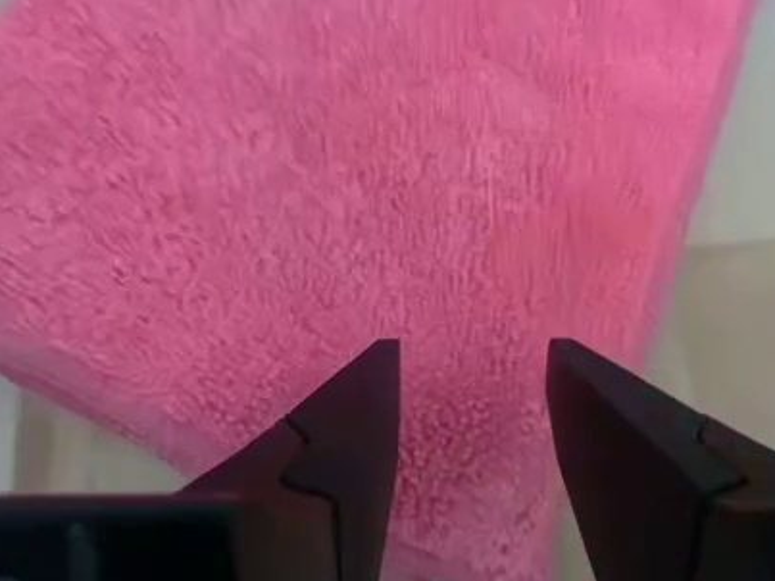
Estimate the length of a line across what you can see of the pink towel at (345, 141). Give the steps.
True size ≈ 16.5 cm
Edge pixels: (7, 9), (671, 270)
Size in the image = √((671 - 7)² + (270 - 9)²) = 713 px
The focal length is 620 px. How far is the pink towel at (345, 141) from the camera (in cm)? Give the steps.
Depth = focal length × true size / size in the image = 620 × 16.5 / 713 = 14.3 cm
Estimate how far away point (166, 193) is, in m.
0.133
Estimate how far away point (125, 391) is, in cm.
11.9
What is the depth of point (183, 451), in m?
0.117
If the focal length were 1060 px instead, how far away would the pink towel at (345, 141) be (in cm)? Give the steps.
Depth = focal length × true size / size in the image = 1060 × 16.5 / 713 = 24.5 cm
